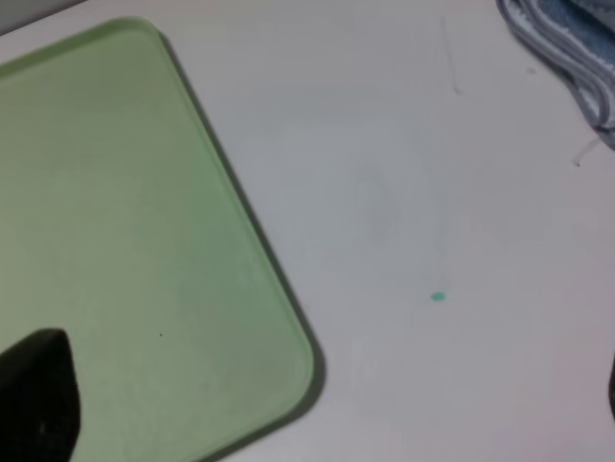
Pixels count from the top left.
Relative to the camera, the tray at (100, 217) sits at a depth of 480 mm.
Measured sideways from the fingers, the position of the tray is 161 mm left.
